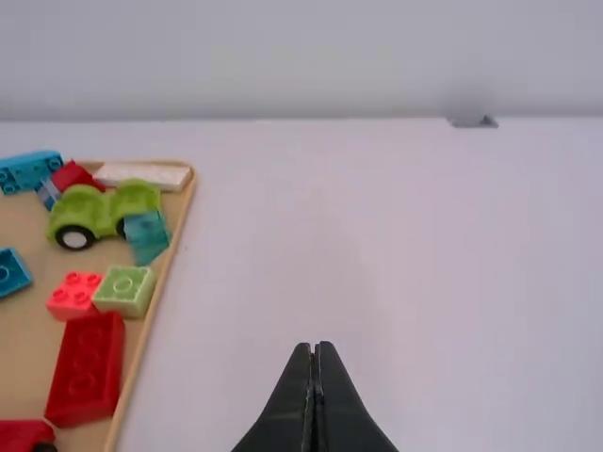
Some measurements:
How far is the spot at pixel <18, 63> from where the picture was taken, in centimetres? The spot at pixel <18, 63> sits about 47.7 cm away.
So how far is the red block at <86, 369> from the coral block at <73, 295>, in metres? Somewhere around 0.064 m.
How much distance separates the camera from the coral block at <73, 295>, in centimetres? Estimated at 26.3 cm.
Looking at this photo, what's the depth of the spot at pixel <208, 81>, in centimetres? Looks like 50.7 cm.
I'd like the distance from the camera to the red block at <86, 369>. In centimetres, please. That's 22.3 cm.
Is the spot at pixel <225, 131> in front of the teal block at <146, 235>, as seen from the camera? No.
